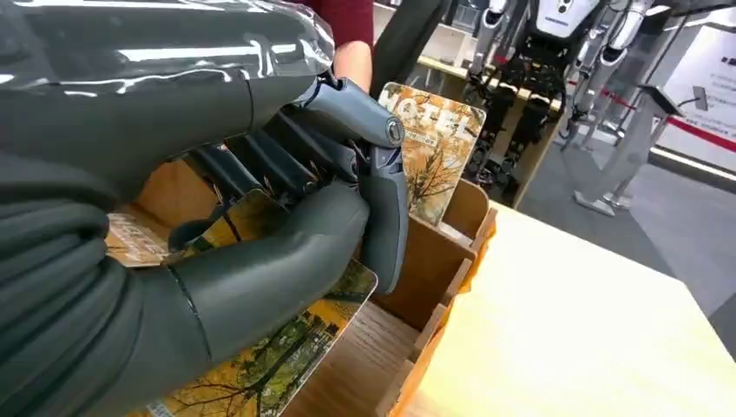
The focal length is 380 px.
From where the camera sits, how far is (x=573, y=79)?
5.823 ft

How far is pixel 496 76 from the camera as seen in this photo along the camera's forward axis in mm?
1880

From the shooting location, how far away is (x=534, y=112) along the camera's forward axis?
1.822m

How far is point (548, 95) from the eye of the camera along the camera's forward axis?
1.749 meters

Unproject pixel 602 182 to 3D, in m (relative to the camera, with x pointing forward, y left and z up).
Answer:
(2.681, -1.687, 0.199)

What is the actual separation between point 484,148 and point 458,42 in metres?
0.838

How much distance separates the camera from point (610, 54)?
1.569m

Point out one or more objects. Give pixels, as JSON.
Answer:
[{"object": "matt wooden box", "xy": [434, 261]}, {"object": "glossy printed card", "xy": [260, 364]}]

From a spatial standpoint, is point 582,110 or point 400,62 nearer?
point 400,62

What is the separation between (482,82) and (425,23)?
1.247 metres

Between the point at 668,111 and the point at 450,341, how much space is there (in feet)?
9.677

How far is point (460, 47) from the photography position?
244.2cm

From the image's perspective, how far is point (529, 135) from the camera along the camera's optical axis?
1.892 metres

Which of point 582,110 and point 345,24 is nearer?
point 345,24

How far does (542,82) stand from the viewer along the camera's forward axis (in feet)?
5.725

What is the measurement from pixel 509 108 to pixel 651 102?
127.6 centimetres

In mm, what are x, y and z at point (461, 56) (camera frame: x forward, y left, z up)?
(2464, -617, 1008)
